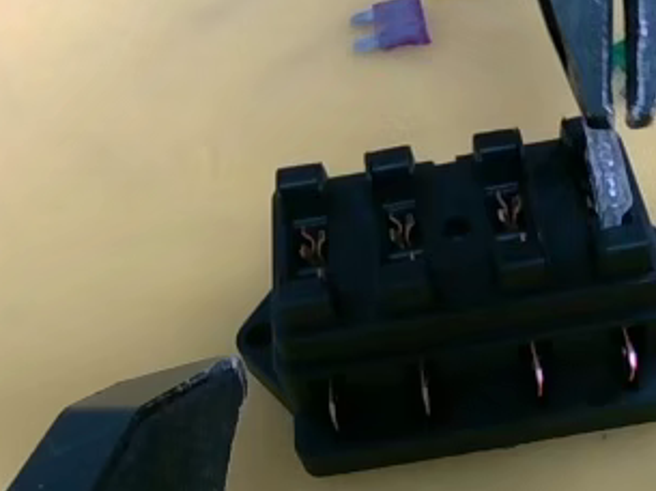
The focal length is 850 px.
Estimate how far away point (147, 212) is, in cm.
18.2
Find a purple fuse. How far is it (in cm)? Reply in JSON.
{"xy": [394, 18], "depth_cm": 20.6}
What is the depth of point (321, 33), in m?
0.209
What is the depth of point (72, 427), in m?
0.073
